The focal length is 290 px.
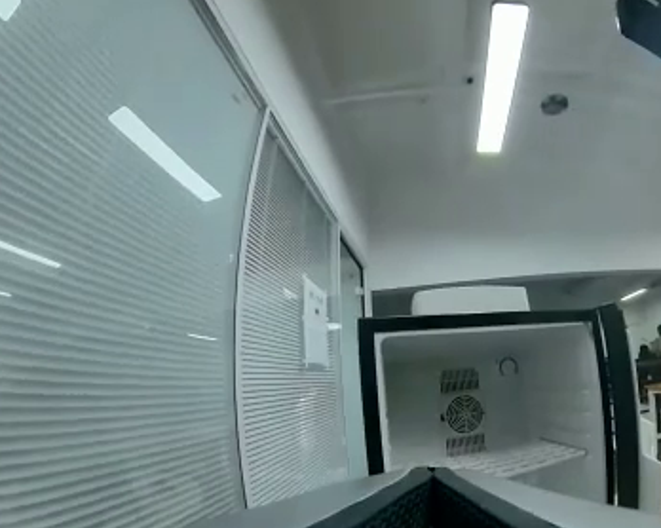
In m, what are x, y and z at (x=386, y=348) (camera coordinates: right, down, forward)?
(0.080, 0.125, 0.410)

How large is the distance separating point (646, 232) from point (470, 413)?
3822mm

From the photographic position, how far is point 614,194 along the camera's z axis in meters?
2.445

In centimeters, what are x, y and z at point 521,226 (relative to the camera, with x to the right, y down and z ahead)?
(207.8, -51.1, 278.1)

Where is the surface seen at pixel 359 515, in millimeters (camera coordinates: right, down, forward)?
(3, 69, 61)

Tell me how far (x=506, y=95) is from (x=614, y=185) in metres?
2.416

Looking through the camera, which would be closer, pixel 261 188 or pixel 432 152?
pixel 261 188

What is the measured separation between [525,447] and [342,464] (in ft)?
4.811

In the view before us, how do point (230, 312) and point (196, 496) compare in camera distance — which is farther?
point (230, 312)

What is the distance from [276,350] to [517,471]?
3.453 feet

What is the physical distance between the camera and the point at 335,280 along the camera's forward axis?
7.022 feet

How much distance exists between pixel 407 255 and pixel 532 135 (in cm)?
186.6

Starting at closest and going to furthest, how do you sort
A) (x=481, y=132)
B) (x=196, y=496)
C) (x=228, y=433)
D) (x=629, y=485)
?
(x=629, y=485) < (x=196, y=496) < (x=228, y=433) < (x=481, y=132)

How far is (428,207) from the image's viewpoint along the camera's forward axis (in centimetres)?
323.4

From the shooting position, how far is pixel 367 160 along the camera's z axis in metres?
3.167

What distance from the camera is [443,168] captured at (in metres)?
3.070

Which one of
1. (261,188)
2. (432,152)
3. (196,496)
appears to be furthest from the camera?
(432,152)

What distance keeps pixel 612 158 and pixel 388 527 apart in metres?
4.033

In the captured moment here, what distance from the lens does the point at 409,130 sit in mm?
2746

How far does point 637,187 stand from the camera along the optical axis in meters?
2.326

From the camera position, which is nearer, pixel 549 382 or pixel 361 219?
pixel 549 382

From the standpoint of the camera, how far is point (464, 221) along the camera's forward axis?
3.040 metres

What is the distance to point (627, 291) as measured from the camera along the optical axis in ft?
8.394
